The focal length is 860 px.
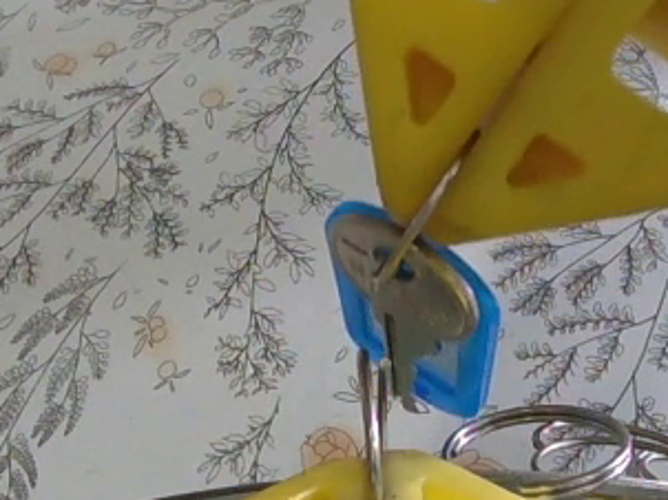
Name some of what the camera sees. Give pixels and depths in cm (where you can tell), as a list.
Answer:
- keyring [622,454]
- blue-headed key [412,317]: 9.2 cm

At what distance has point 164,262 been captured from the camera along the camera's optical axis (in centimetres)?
28.5

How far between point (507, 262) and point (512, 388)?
42mm

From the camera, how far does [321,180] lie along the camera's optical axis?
11.63 inches

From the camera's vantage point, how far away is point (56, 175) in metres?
0.31

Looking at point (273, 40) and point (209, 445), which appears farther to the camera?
point (273, 40)

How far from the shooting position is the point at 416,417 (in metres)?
0.25

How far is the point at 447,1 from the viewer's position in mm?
68

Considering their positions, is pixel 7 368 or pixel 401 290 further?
pixel 7 368

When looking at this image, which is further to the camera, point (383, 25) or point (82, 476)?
point (82, 476)

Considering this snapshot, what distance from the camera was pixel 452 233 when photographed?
0.252 feet

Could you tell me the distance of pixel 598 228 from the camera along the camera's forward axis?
27.3 cm

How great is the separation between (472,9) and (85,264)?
0.24m

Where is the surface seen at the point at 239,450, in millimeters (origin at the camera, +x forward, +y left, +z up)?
(249, 26, -56)

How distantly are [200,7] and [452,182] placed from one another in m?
0.30

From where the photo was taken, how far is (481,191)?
0.242ft

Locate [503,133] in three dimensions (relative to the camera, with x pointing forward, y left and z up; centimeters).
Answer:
(7.1, -1.4, 1.0)
